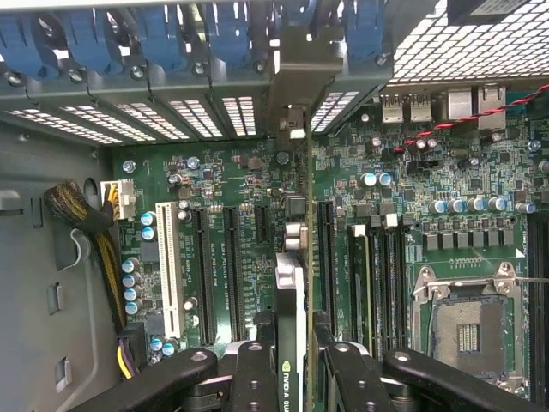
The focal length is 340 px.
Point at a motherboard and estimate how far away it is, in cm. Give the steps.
Location: (420, 245)
Opposite edges: (121, 254), (527, 254)
Size in pixels = 527 - 121 = 406 px
Physical size: about 27.6 cm
Depth = focal length * physical size / size in pixels = 340 * 27.6 / 406 = 23.1 cm
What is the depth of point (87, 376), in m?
0.187
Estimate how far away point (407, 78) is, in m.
0.179
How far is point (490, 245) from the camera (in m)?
0.225
